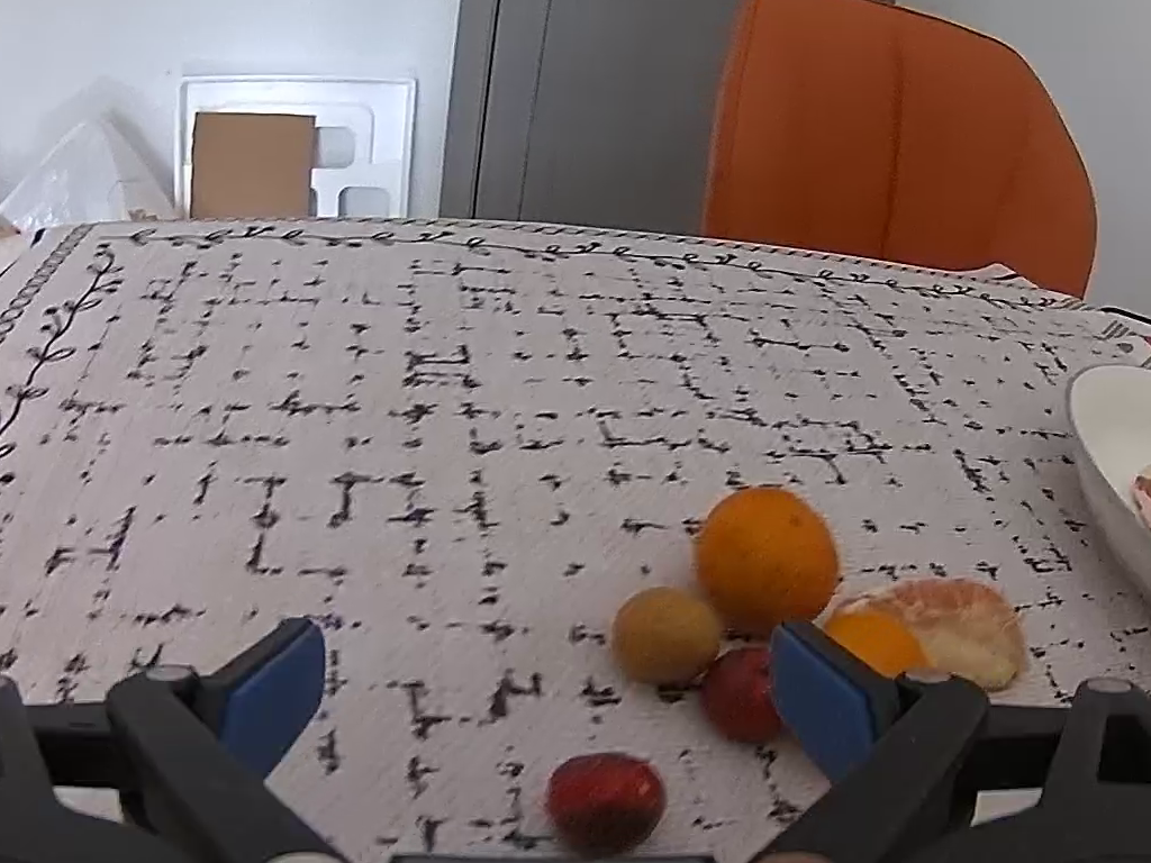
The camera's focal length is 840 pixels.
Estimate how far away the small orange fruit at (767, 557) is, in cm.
23.4
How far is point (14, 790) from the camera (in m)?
0.06
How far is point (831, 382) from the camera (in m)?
0.35
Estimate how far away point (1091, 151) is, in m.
1.03
